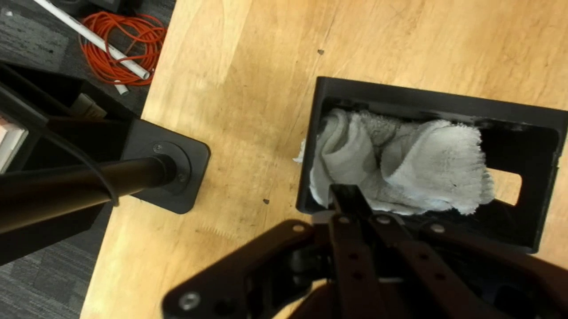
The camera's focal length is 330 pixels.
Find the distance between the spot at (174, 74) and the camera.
That's 32.3 centimetres.

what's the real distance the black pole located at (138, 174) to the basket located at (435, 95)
Close to 21.8 centimetres.

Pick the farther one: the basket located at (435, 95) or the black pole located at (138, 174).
The black pole is further away.

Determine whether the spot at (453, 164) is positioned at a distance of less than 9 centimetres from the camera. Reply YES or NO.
NO.

